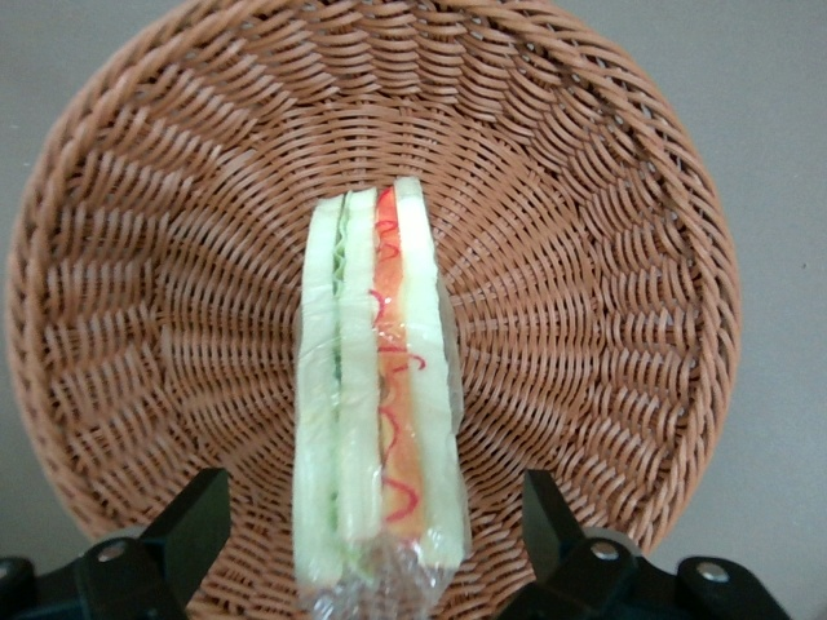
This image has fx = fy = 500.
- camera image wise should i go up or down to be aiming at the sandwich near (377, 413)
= up
